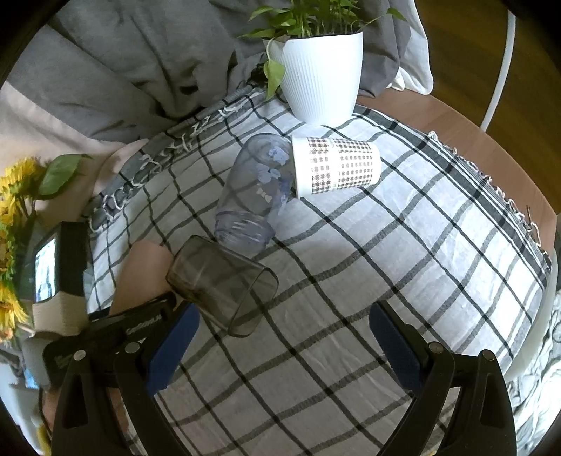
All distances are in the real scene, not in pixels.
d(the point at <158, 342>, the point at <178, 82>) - 400 mm.
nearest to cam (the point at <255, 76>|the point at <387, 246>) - The point at <387, 246>.
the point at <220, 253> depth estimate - 185 mm.
